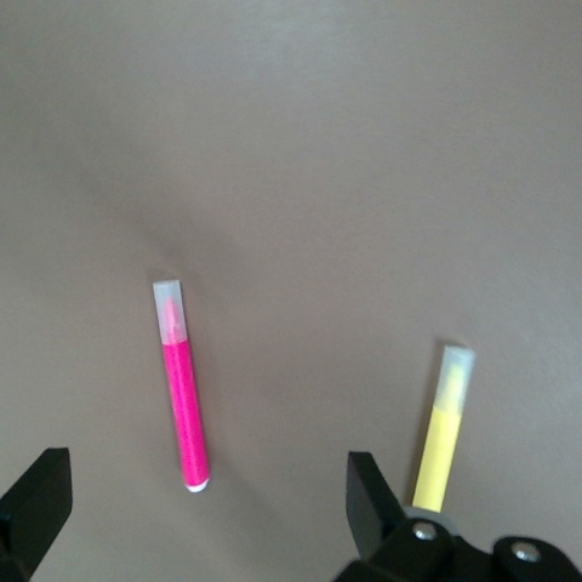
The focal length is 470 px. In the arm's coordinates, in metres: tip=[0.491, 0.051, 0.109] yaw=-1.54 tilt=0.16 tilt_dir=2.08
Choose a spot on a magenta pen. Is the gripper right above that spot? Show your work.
Magenta pen: pixel (170, 308)
Spot straight below the gripper: (253, 356)
Offset right in the picture ≈ -0.047 m
Offset up in the picture ≈ 0.029 m
Picture right, in the arm's axes = (cos(yaw), sin(yaw)) = (cos(-1.54), sin(-1.54)) = (0.031, -1.000)
Picture up, in the arm's axes = (-sin(yaw), cos(yaw)) = (1.000, 0.031)
Move = offset right * picture right + offset up * picture up = -0.047 * (0.031, -1.000) + 0.029 * (1.000, 0.031) = (0.028, 0.048) m
New position = tip + move = (0.491, 0.051) + (0.028, 0.048) = (0.519, 0.099) m
Distance to move = sqrt(0.028^2 + 0.048^2) = 0.056 m
Lined up (within 0.02 m)? 0.056 >= 0.02, so no
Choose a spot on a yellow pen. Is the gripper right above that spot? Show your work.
Yellow pen: pixel (457, 358)
Spot straight below the gripper: (253, 356)
Offset right in the picture ≈ 0.114 m
Offset up in the picture ≈ 0.003 m
Picture right, in the arm's axes = (cos(yaw), sin(yaw)) = (cos(-1.54), sin(-1.54)) = (0.031, -1.000)
Picture up, in the arm's axes = (-sin(yaw), cos(yaw)) = (1.000, 0.031)
Move = offset right * picture right + offset up * picture up = 0.114 * (0.031, -1.000) + 0.003 * (1.000, 0.031) = (0.007, -0.114) m
New position = tip + move = (0.491, 0.051) + (0.007, -0.114) = (0.498, -0.063) m
Distance to move = sqrt(0.007^2 + (-0.114)^2) = 0.114 m
Lined up (within 0.02 m)? 0.114 >= 0.02, so no
